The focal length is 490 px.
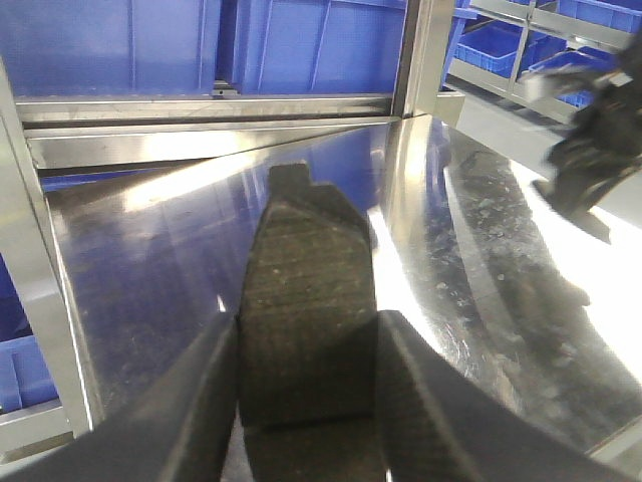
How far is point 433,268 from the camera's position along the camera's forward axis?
0.509 metres

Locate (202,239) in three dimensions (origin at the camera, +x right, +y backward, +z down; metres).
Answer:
(-0.115, -0.534, 0.021)

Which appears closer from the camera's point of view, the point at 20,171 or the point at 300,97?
the point at 20,171

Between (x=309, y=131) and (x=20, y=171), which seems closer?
(x=20, y=171)

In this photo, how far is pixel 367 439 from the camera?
115 mm

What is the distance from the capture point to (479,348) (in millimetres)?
422

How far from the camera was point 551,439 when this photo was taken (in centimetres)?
6.7

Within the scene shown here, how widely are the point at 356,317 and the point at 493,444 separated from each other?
4.9cm

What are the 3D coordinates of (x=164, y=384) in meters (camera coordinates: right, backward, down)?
(-0.025, -0.085, 0.028)

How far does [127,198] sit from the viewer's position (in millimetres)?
597

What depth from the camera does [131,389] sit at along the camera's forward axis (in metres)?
0.375

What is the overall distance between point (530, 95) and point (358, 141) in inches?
12.32

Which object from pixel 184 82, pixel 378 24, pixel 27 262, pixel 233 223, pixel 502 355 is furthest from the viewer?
pixel 378 24

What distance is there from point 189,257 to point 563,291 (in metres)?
0.372

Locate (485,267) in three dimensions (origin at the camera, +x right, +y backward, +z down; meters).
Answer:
(0.182, -0.513, 0.049)

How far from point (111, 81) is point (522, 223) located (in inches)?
22.64

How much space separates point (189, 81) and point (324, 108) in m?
0.213

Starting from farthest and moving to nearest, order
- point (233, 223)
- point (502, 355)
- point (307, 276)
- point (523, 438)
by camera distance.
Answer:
1. point (233, 223)
2. point (502, 355)
3. point (307, 276)
4. point (523, 438)

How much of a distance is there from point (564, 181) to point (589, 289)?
0.113m

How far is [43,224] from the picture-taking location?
60.2cm

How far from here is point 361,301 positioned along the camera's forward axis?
0.111m

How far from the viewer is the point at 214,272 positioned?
48.7 centimetres

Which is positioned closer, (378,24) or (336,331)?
(336,331)
